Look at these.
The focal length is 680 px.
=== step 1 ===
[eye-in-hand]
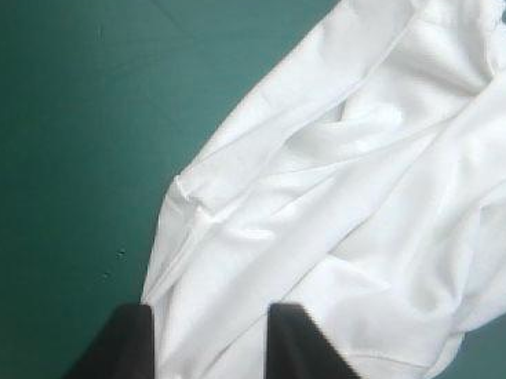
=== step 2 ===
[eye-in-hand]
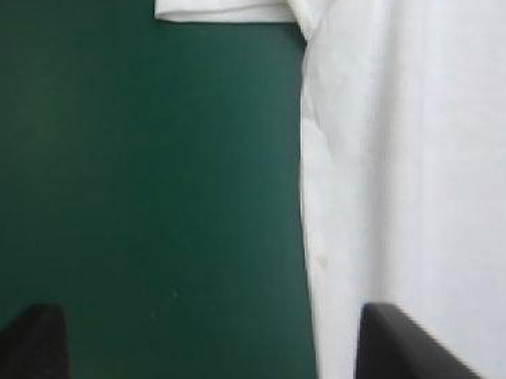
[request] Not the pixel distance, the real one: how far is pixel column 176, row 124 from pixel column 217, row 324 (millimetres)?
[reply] 98 millimeters
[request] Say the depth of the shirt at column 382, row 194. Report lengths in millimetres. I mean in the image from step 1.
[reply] 363 millimeters
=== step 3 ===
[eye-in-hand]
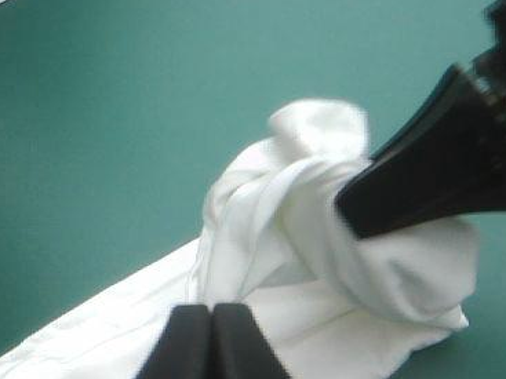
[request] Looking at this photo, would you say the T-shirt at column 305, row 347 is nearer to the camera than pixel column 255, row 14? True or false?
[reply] true
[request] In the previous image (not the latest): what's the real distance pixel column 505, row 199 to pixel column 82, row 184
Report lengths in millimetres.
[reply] 189 millimeters
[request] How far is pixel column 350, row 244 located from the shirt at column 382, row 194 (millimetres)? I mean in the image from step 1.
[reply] 32 millimeters
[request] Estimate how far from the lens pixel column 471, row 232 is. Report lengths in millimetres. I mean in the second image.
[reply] 292 millimeters
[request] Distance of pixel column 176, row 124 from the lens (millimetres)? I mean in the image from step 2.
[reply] 327 millimeters
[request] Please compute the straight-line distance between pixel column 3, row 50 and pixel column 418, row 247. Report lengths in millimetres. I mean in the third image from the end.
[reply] 251 millimeters
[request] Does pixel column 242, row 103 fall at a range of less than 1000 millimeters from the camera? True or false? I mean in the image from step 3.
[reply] true
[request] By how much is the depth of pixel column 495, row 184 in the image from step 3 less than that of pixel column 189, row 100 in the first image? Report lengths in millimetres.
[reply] 92 millimeters
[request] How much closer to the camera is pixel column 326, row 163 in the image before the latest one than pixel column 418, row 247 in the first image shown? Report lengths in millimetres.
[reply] 58 millimeters
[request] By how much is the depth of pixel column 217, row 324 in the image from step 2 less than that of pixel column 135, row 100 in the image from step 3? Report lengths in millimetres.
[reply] 253 millimeters
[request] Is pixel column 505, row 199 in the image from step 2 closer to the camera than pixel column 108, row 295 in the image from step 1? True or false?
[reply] true
